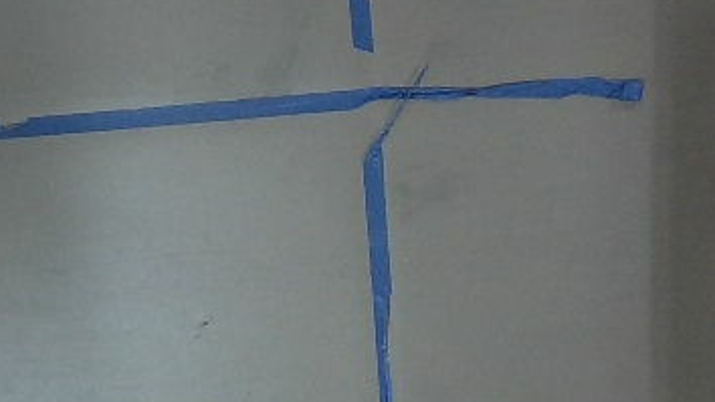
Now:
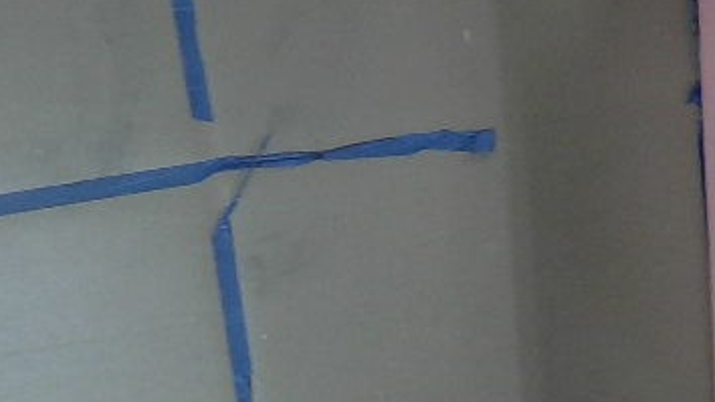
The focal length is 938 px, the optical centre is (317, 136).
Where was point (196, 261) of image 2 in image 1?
[347, 183]
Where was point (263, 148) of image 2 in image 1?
[419, 80]
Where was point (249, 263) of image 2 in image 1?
[397, 189]
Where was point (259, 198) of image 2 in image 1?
[411, 128]
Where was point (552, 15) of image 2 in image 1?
out of view
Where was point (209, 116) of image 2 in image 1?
[370, 46]
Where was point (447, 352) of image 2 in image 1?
[579, 291]
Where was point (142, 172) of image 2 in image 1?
[304, 95]
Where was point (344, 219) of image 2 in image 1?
[490, 154]
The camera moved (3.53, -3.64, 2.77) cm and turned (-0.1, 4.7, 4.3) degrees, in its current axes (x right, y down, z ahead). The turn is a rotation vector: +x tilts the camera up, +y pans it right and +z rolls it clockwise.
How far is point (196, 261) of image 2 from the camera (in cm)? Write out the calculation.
In image 1: (347, 183)
Lens distortion: small
Corrected for the turn = (347, 183) rotated by (0.1, -4.7, -4.3) degrees = (273, 182)
Shift in y = 182 - 261 = -79 px
Pixels from centre = 182 - 136 = 46 px
Depth = (focal length × move down - pixels from centre × move ahead) / shift = (938 × (-3.64) - 46 × 2.77) / (-79) = (-3414.32 - 127.42) / (-79) = -3541.74 / (-79) = 44.8 cm
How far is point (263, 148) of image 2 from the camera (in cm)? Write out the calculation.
In image 1: (419, 80)
Lens distortion: small
Corrected for the turn = (419, 80) rotated by (0.1, -4.7, -4.3) degrees = (337, 74)
Shift in x = 337 - 263 = 74 px
Pixels from centre = 337 - 317 = 20 px
Depth = (focal length × move right - pixels from centre × move ahead) / shift = (938 × 3.53 - 20 × 2.77) / 74 = (3311.14 - 55.4) / 74 = 3255.74 / 74 = 44.0 cm
